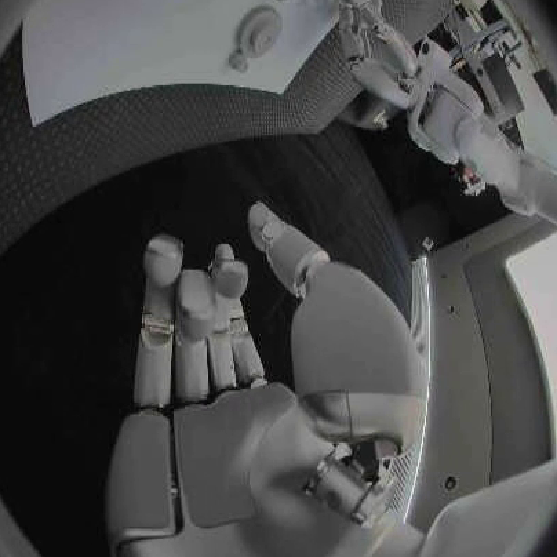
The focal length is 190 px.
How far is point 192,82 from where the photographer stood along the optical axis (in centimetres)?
16.4

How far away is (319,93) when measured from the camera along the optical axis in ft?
1.319

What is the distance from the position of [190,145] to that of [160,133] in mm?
80

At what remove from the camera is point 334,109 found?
0.577 m

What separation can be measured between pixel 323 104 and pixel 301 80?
0.221 metres

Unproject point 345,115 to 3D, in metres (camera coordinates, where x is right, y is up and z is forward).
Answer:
(0.525, 0.996, 1.165)

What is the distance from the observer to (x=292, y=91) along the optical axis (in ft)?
1.089

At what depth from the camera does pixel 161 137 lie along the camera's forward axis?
205 millimetres

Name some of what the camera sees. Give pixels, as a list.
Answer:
- board [150, 18]

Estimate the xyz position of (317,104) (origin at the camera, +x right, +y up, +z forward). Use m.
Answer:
(0.124, 0.418, 0.459)

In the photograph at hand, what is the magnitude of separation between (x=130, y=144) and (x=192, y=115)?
0.318ft

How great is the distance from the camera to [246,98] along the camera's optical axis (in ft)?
0.869

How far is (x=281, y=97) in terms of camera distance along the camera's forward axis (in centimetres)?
32.7

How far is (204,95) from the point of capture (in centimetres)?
19.9
